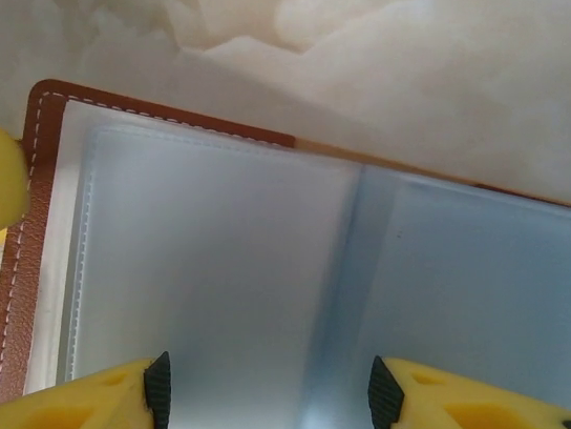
In three-dimensional space, how far apart are the point at column 223, row 139 and the card holder at column 214, row 249?
2.9 centimeters

The point at column 358, row 243 to the point at column 93, row 172, how far?
7.7 centimeters

the depth at the card holder at column 214, row 249?
10.9 centimeters

The point at column 530, row 389 is how far from the camera?
9.9 centimeters

Determine whether the point at column 68, row 169 is located at a distance greater than 6.9 centimeters from the camera.
yes

